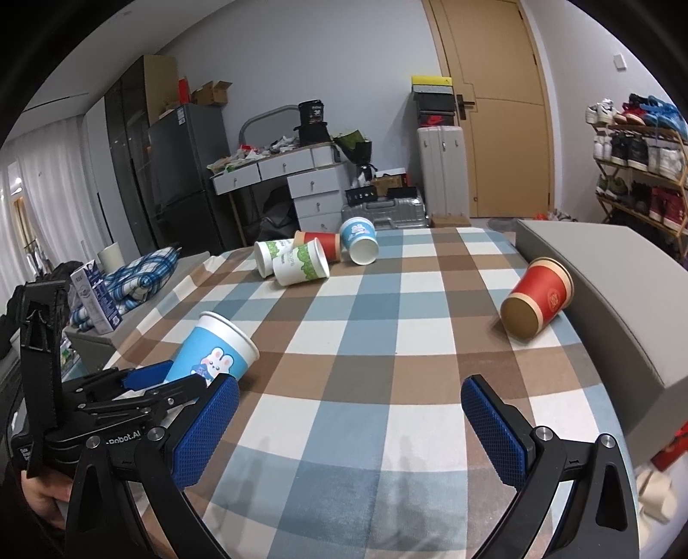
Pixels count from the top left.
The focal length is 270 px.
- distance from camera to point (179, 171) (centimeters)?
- Around 163.3 centimeters.
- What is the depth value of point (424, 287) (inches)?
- 14.9 inches.
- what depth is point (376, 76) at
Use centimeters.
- It's about 149.3 centimeters away.
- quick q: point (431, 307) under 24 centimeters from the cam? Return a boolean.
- False
